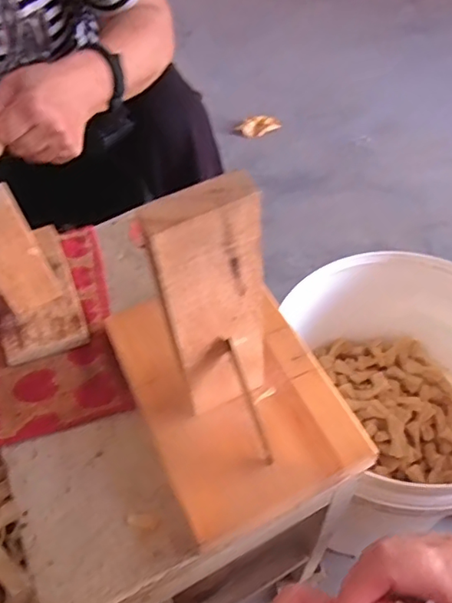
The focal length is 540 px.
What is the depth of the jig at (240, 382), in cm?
34.0
